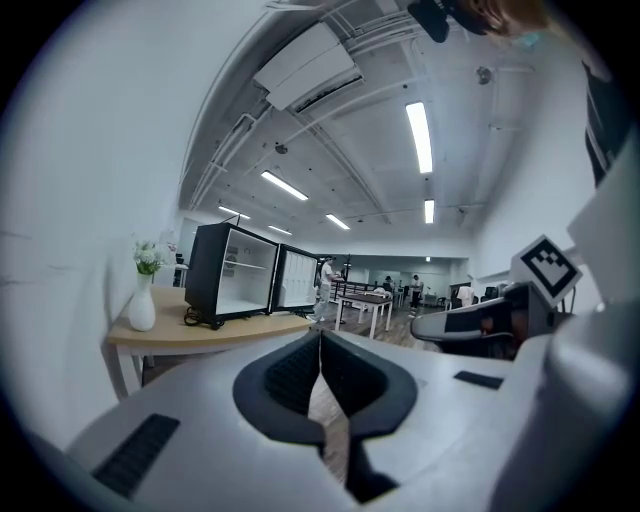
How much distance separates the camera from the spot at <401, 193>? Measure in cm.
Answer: 349.7 cm
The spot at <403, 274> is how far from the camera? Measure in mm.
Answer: 5359 mm
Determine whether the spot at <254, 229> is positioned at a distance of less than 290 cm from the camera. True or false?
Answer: False
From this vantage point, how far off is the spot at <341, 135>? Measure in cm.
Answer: 218.3 cm
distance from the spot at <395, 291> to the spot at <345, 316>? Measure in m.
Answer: 2.733 m
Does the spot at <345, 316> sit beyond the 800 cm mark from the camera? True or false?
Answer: False
